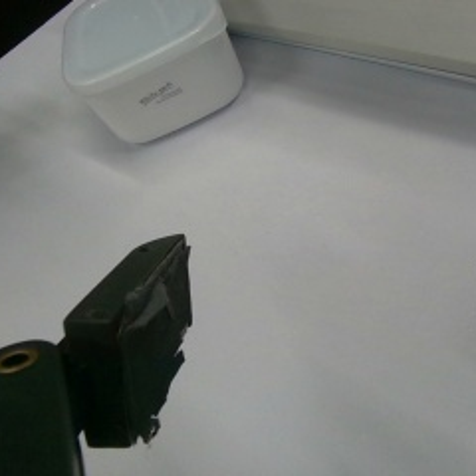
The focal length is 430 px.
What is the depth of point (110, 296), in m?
0.07
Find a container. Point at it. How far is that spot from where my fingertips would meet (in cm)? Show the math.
Where the fingertips would meet: pixel (334, 262), depth ≈ 11.2 cm
Container: pixel (149, 64), depth ≈ 26.3 cm
Ahead = object depth − fingertip depth = 26.3 − 11.2 = 15.1 cm
Right of the fingertips ≈ -10.1 cm
Down from the fingertips ≈ -11.3 cm
Straight-line distance = √(ahead² + right² + down²) = √(15.1² + (-10.1)² + (-11.3)²) = 21.4 cm
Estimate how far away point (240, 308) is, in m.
0.22
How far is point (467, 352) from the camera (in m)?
0.18
